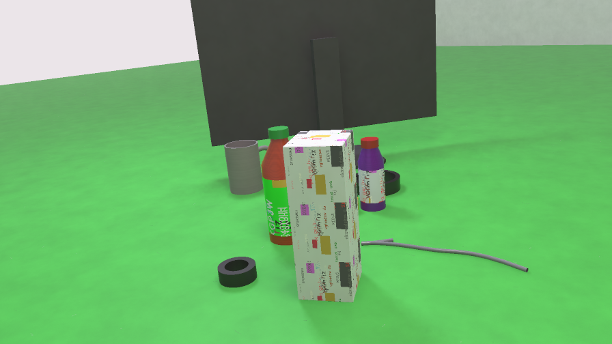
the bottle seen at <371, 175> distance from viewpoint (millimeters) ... 837
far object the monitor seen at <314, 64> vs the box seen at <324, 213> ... monitor
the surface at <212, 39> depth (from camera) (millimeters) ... 1035
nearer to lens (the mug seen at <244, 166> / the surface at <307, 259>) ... surface at <307, 259>
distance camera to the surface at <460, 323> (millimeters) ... 536
